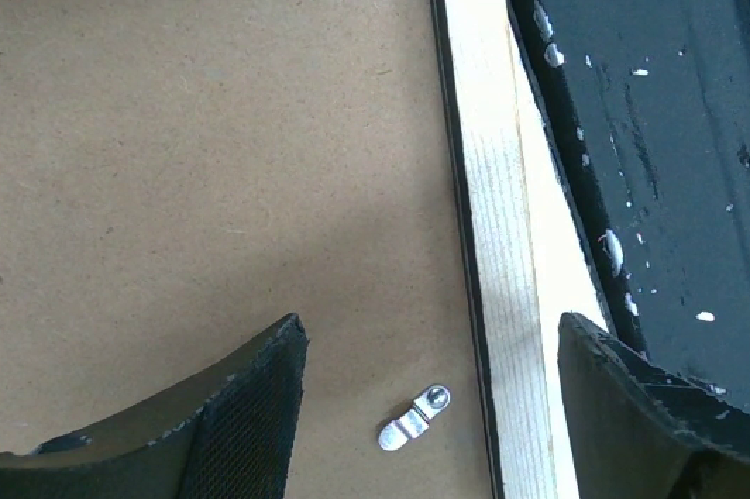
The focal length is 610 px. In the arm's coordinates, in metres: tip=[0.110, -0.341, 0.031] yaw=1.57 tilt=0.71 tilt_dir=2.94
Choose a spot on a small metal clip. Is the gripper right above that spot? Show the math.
Small metal clip: pixel (406, 427)
Going straight down, the gripper lands at: (419, 309)
Error right in the picture ≈ -0.004 m
Error up in the picture ≈ -0.034 m
Picture right, in the arm's axes = (cos(yaw), sin(yaw)) = (cos(1.57), sin(1.57)) = (0.001, 1.000)
Picture up, in the arm's axes = (-sin(yaw), cos(yaw)) = (-1.000, 0.001)
Move = error right · picture right + error up · picture up = -0.004 · (0.001, 1.000) + (-0.034) · (-1.000, 0.001) = (0.034, -0.004) m
Goal = tip + move = (0.110, -0.341) + (0.034, -0.004) = (0.144, -0.345) m
Length of the move = √(0.034² + (-0.004)²) = 0.034 m
Lined up (within 0.02 m)? 0.034 ≥ 0.02, so no
